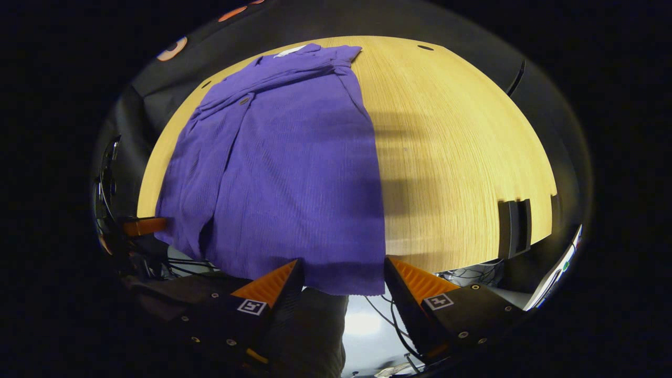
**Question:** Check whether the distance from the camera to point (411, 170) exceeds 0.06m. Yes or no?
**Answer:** Yes

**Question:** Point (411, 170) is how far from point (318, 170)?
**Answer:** Approx. 0.090m

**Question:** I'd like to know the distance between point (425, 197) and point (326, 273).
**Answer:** Approx. 0.121m

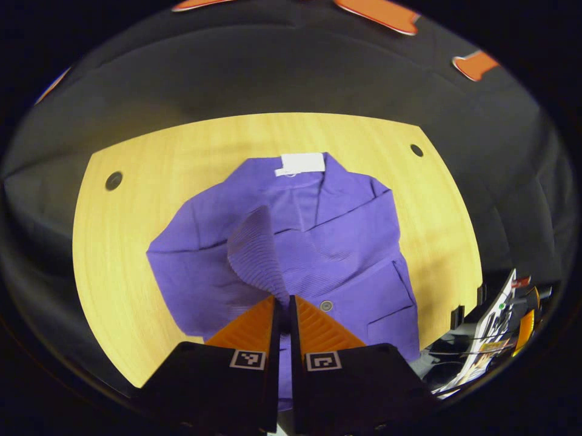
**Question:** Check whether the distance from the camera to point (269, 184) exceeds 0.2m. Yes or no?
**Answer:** Yes

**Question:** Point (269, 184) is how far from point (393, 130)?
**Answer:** Approx. 0.486m

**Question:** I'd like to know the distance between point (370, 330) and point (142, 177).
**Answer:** Approx. 0.640m

